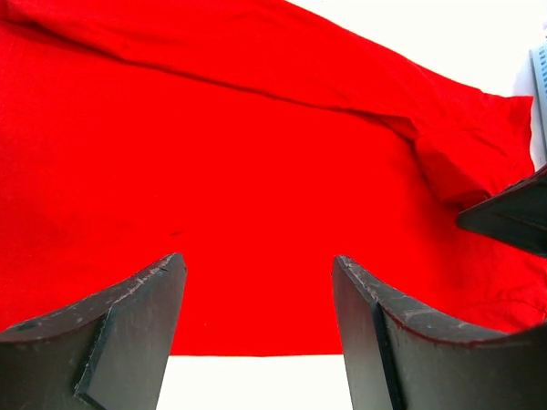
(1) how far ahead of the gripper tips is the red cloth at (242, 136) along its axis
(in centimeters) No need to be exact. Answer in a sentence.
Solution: The gripper's remaining advance to be level with the red cloth at (242, 136) is 16 centimetres.
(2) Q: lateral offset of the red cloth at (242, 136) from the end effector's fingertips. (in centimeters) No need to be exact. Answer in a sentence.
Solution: To line the gripper up with the red cloth at (242, 136), it needs to move 2 centimetres to the left.
